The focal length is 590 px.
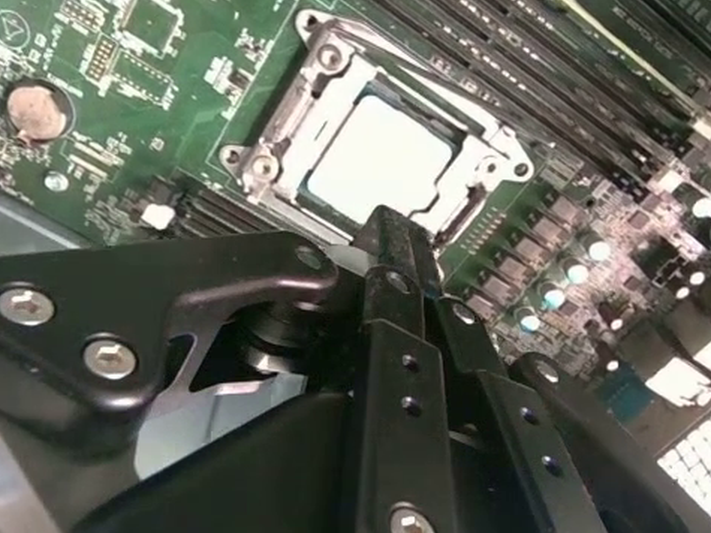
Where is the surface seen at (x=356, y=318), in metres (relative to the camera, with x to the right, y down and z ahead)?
(0.000, 0.010, 0.110)

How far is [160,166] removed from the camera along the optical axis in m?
0.231

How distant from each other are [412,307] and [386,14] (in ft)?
0.424

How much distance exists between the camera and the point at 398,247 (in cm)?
14.4

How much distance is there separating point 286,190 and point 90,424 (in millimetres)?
168

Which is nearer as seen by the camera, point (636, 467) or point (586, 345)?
point (636, 467)

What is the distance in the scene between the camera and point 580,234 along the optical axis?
24.5 centimetres

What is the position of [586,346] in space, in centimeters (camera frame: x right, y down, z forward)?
(10.6, 3.7, 27.2)

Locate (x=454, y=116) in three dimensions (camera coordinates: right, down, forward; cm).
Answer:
(3.6, -5.6, 21.9)

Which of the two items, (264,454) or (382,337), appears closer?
(264,454)

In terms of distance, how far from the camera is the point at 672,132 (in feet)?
0.702

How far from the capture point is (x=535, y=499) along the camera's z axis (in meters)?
0.075

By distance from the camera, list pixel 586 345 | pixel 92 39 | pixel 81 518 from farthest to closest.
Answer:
pixel 586 345
pixel 92 39
pixel 81 518

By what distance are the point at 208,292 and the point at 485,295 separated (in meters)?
0.181

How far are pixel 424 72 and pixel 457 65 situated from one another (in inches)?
0.47

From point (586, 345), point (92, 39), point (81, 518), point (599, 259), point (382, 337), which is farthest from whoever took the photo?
point (586, 345)

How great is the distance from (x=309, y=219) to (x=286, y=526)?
7.14 inches

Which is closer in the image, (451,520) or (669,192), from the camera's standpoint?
(451,520)

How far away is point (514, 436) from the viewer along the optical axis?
0.281 ft

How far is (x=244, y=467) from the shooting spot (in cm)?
6.9

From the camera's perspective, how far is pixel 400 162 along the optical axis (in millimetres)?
221

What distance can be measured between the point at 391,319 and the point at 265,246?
26 millimetres

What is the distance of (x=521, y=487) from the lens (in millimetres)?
78
